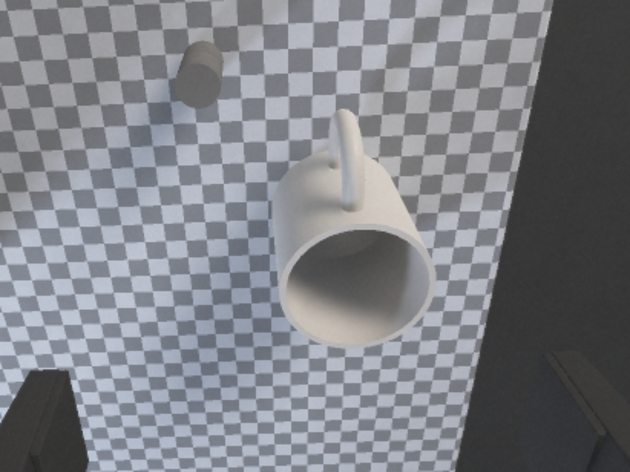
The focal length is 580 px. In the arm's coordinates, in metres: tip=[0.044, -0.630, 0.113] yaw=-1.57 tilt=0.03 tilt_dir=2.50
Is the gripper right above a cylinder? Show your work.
Cylinder: at (200, 75)
Spot straight below the gripper: (264, 72)
Offset right in the image ≈ -0.029 m
Offset up in the image ≈ 0.012 m
Image right, in the arm's axes = (cos(yaw), sin(yaw)) = (cos(-1.57), sin(-1.57)) = (0.001, -1.000)
Image up, in the arm's axes = (-sin(yaw), cos(yaw)) = (1.000, 0.001)
Move = offset right * image right + offset up * image up = -0.029 * (0.001, -1.000) + 0.012 * (1.000, 0.001) = (0.012, 0.029) m
New position = tip + move = (0.044, -0.630) + (0.012, 0.029) = (0.056, -0.601) m
Distance to move = sqrt(0.012^2 + 0.029^2) = 0.031 m
Lined up (within 0.02 m)? 0.031 >= 0.02, so no
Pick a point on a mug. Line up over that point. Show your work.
Mug: at (354, 265)
Spot straight below the gripper: (264, 72)
Offset right in the image ≈ 0.049 m
Offset up in the image ≈ -0.108 m
Image right, in the arm's axes = (cos(yaw), sin(yaw)) = (cos(-1.57), sin(-1.57)) = (0.001, -1.000)
Image up, in the arm's axes = (-sin(yaw), cos(yaw)) = (1.000, 0.001)
Move = offset right * image right + offset up * image up = 0.049 * (0.001, -1.000) + (-0.108) * (1.000, 0.001) = (-0.108, -0.049) m
New position = tip + move = (0.044, -0.630) + (-0.108, -0.049) = (-0.064, -0.679) m
Distance to move = sqrt((-0.108)^2 + (-0.049)^2) = 0.119 m
Lined up already (within 0.02 m)? 0.119 >= 0.02, so no
